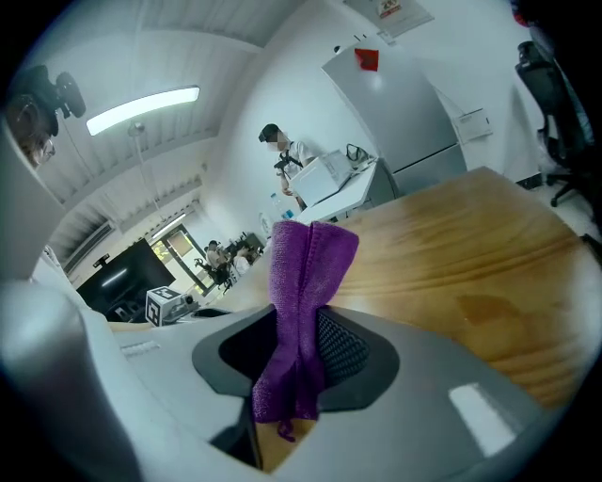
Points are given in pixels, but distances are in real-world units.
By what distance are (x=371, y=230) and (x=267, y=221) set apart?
103.24 inches

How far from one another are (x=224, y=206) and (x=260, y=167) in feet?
6.186

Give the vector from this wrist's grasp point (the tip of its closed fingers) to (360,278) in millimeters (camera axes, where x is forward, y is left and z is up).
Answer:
(136, -119, -20)

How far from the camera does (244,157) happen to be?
2.246m

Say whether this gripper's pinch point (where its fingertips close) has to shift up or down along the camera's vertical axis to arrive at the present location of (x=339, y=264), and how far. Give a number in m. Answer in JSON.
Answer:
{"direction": "up", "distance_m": 0.034}

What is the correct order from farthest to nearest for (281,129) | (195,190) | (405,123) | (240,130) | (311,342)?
(195,190)
(240,130)
(281,129)
(405,123)
(311,342)

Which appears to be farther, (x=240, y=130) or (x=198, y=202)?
(x=198, y=202)

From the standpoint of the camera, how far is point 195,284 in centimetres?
395.2

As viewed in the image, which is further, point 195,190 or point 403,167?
point 195,190

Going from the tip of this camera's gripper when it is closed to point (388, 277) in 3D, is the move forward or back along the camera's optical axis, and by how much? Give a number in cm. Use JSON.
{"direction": "forward", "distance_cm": 9.6}

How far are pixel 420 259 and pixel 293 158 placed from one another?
5.072 ft

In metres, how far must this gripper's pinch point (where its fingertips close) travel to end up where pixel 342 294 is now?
0.165

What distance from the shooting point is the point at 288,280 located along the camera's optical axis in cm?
9.8

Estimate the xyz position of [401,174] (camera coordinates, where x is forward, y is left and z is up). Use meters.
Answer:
(0.805, -0.700, 0.436)

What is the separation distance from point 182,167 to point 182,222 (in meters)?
2.238

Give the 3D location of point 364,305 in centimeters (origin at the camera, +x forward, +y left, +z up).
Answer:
(19.2, -9.9, -10.2)

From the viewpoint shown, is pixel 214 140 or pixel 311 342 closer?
pixel 311 342

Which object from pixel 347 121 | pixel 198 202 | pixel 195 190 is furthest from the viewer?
pixel 198 202

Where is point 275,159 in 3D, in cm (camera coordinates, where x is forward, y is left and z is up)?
(198.3, 36.6, 119.3)

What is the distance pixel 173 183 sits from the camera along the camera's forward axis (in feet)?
8.692

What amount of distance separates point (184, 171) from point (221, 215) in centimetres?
154.3

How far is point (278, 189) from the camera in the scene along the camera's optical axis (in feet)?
7.457

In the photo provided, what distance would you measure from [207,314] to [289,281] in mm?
286

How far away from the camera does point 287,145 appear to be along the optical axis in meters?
1.412

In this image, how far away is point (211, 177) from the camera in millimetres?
3096

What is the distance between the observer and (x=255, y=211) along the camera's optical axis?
9.545 ft

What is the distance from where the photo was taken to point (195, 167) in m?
2.785
